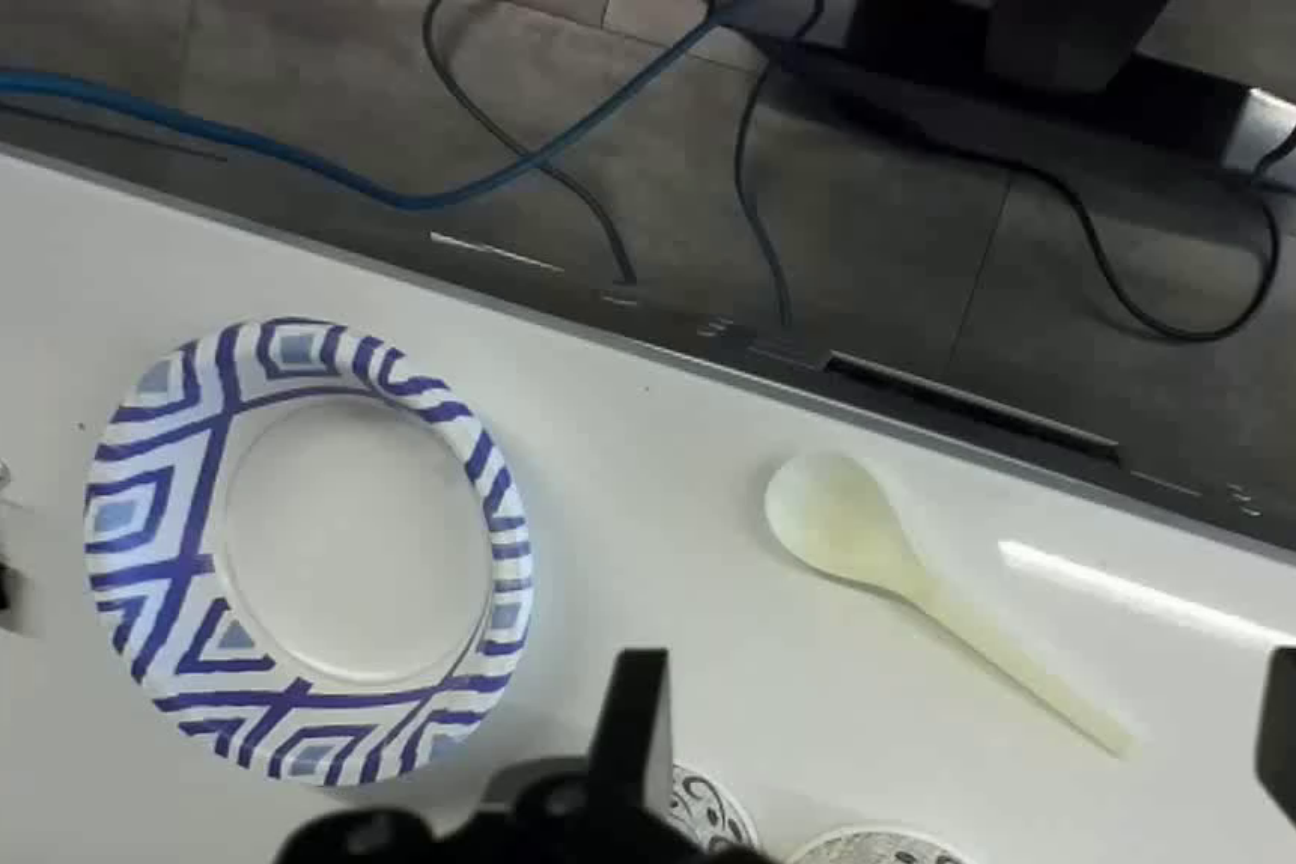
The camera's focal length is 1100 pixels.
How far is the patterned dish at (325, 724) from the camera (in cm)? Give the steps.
True size ≈ 14.8 cm
Opposite edges: (213, 334), (403, 771)
Apparent size = √((403 - 213)² + (771 - 334)²) = 477 px
Distance = focal length · true size / apparent size = 1100 · 14.8 / 477 = 34.1 cm
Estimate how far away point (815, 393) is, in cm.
35.6
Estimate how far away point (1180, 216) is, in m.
1.014
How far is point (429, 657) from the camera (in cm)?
37.9
